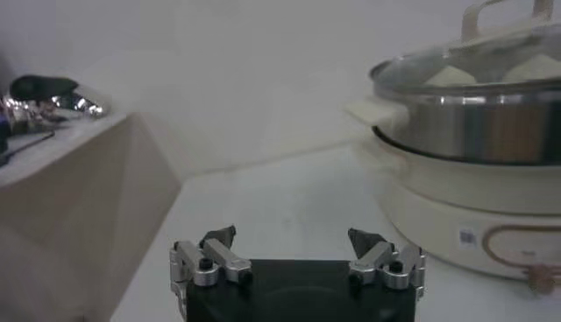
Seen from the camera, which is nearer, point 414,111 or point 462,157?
point 462,157

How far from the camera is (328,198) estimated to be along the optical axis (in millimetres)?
531

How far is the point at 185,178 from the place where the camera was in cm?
74.7

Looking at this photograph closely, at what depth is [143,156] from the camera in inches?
28.24

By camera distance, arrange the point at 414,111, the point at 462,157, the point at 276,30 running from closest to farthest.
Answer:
the point at 462,157, the point at 414,111, the point at 276,30

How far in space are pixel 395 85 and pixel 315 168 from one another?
13.57 inches

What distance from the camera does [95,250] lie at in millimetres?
832

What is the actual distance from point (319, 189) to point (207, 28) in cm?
40.7

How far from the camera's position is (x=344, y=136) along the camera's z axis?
0.71 meters

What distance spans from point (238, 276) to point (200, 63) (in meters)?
0.58

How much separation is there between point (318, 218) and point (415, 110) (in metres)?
0.25

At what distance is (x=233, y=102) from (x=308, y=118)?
0.18 metres

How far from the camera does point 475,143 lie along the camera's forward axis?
0.26 metres

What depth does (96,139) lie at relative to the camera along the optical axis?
27.29 inches

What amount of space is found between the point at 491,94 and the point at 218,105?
0.54 meters

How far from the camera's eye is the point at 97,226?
797mm

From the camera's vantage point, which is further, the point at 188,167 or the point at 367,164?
the point at 188,167

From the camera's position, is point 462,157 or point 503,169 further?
point 462,157

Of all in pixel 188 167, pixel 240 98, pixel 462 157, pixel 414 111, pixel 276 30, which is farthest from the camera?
pixel 188 167

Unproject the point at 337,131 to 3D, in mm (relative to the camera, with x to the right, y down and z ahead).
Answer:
(135, -75, 706)

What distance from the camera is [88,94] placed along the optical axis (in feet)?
2.04

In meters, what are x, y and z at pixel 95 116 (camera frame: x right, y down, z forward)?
(-0.399, -0.098, 0.611)

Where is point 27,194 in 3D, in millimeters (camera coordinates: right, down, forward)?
(-668, 85, 749)
